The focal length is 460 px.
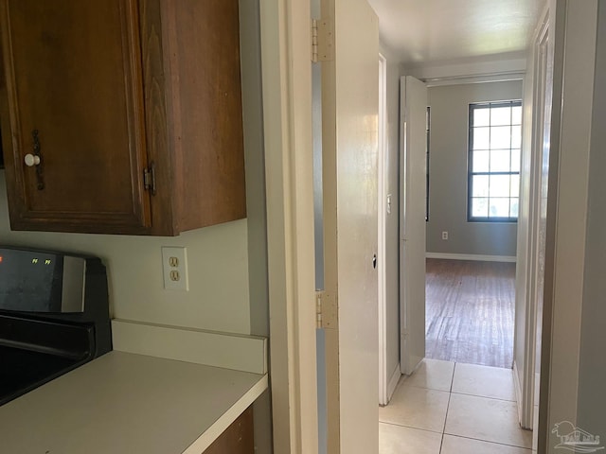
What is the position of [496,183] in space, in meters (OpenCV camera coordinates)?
(2.73, -0.62, 6.43)

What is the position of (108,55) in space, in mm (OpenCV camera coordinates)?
(-380, -336, 893)

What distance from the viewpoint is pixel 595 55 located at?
130 cm

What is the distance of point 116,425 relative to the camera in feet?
3.02

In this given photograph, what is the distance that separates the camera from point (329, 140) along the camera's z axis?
1306 millimetres

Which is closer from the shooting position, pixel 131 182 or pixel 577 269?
pixel 131 182

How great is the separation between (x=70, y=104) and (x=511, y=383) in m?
2.99

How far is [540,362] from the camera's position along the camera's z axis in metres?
1.54

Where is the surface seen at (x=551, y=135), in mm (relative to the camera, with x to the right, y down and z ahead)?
(783, -288, 1439)

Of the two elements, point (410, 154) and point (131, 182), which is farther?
point (410, 154)

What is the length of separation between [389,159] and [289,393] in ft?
6.20

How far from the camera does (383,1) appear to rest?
201cm

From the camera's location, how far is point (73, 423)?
3.05 feet

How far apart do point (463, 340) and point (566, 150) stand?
2704 millimetres

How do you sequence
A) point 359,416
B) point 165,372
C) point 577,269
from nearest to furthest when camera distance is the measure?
point 165,372
point 577,269
point 359,416

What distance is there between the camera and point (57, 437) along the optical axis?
883 millimetres

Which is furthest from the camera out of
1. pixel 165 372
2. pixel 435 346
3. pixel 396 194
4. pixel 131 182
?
pixel 435 346

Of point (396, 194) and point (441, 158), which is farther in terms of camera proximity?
point (441, 158)

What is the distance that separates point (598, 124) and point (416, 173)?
1762mm

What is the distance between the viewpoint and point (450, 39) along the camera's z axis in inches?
103

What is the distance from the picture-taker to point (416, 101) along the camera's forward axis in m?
3.02

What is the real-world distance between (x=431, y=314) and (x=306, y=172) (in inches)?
142

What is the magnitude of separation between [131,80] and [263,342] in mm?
671
